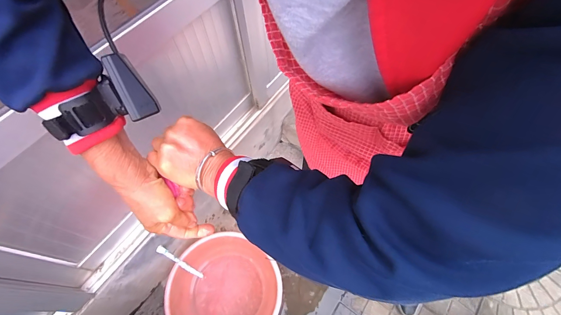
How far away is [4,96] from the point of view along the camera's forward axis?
238mm

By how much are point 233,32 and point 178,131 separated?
19.52 inches

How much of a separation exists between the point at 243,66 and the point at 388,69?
73.9cm

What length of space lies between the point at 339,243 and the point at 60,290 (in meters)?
0.829

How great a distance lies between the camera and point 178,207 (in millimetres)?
339

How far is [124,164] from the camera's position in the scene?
303mm

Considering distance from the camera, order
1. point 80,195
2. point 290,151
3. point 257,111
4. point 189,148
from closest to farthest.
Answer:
point 189,148 → point 80,195 → point 257,111 → point 290,151

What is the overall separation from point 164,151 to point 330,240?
0.746 ft

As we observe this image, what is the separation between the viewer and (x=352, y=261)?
17.3cm

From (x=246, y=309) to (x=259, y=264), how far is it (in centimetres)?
15.3

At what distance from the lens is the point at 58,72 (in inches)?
9.52

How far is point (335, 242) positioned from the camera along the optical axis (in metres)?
0.187

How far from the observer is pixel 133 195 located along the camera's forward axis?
311 mm

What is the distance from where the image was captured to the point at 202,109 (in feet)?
2.607

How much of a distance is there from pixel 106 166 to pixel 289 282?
35.50 inches

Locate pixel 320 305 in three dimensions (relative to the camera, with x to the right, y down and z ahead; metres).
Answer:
(0.140, 0.519, 0.994)

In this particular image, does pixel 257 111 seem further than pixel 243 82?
Yes

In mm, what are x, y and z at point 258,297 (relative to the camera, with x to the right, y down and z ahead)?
(-75, 487, 982)

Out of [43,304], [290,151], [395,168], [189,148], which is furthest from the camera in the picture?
[290,151]

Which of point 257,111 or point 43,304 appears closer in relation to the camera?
point 43,304

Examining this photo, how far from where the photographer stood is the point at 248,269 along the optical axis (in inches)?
41.20

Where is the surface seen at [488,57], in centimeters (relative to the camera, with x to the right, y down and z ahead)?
(8.4, -4.1, 11.5)

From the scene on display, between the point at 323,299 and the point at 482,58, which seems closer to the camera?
the point at 482,58
